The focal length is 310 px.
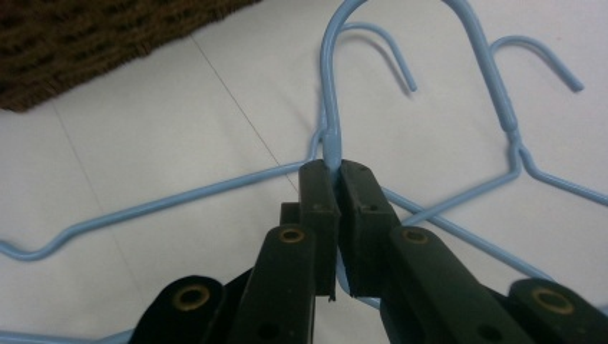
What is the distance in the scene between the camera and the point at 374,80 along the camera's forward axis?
19.9cm

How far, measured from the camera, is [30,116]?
0.179 meters

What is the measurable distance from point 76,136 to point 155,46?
7.2cm

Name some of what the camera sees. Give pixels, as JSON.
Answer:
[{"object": "blue wire hanger", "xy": [330, 108]}]

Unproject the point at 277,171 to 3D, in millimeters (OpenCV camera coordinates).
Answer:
(-14, 0, 173)

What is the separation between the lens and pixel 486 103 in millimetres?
197

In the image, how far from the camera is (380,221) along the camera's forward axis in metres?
0.075

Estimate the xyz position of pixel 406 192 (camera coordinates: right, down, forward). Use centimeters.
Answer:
(5.8, 1.2, 17.4)

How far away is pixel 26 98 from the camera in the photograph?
17.4cm

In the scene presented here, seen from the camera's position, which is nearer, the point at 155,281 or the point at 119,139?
the point at 155,281

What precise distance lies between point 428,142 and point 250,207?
11.0 centimetres

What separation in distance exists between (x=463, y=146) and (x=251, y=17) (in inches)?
6.34

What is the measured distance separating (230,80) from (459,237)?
161 millimetres

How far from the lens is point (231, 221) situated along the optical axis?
16.4 cm

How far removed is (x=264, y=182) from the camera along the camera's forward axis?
0.172 meters

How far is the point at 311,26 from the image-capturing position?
212 millimetres

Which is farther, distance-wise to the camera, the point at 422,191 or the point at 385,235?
the point at 422,191
